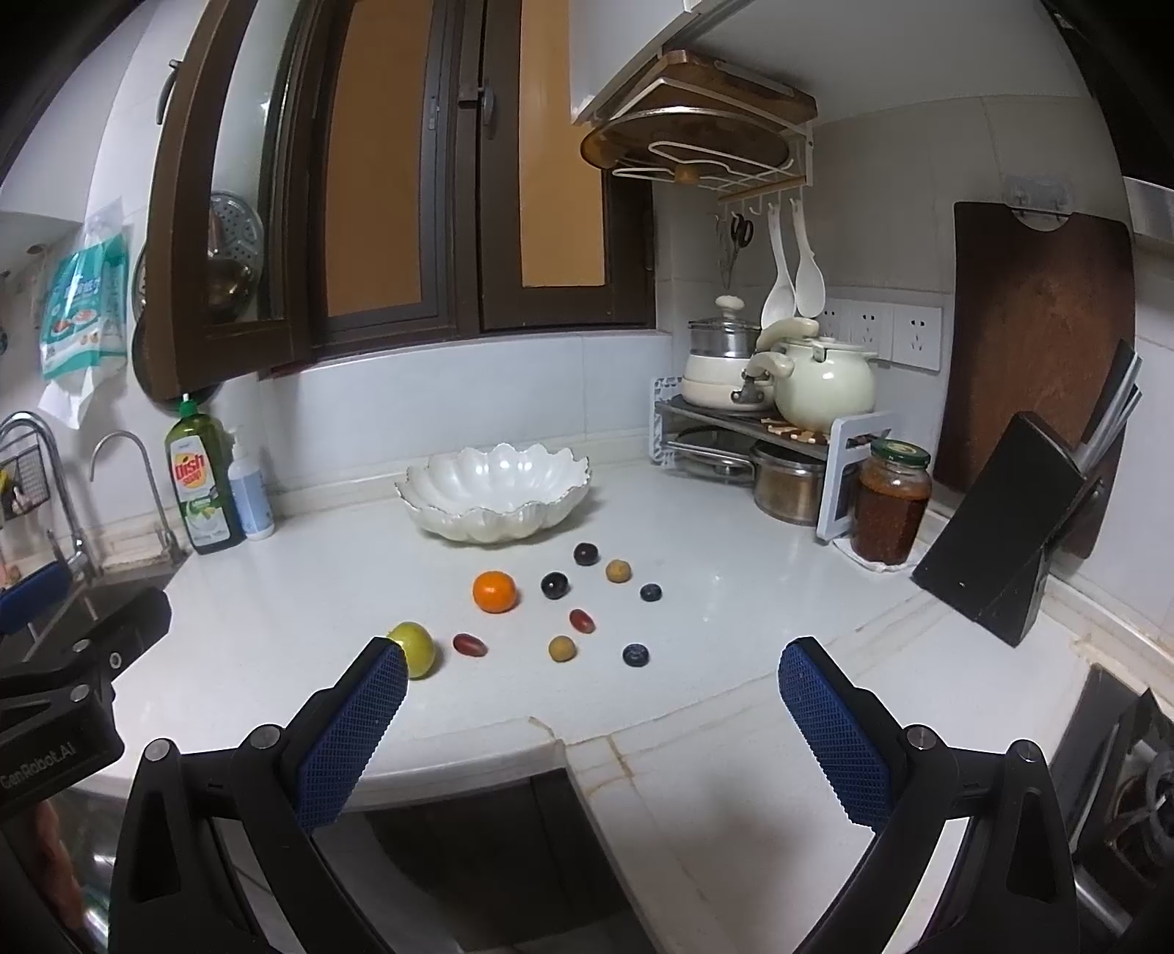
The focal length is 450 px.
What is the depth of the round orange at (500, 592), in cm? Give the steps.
True span: about 4.6 cm
Edges: (472, 592), (517, 592)
Span in pixels = 517 - 472 = 45 px
Depth = focal length * true span / span in pixels = 450 * 4.6 / 45 = 46.0 cm
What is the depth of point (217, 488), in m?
0.538
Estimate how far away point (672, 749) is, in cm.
28.6
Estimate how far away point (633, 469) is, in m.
0.850
